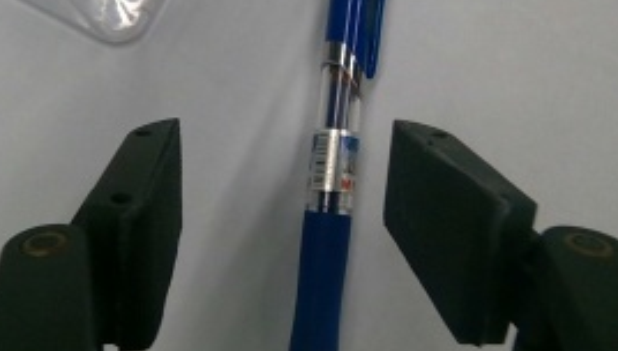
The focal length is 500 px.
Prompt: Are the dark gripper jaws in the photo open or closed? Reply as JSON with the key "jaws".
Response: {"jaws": "open"}

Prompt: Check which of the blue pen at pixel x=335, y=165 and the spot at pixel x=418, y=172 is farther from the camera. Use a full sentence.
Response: Seen from the camera, of the blue pen at pixel x=335, y=165 and the spot at pixel x=418, y=172 the further one is the blue pen at pixel x=335, y=165.

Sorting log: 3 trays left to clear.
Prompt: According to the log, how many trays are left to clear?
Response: 3 trays

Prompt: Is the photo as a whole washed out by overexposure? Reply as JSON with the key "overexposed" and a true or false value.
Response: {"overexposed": false}

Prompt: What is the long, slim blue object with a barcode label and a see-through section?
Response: It is a pen.

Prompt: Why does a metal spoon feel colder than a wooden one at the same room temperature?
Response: Metal conducts heat away from your hand faster than wood does.

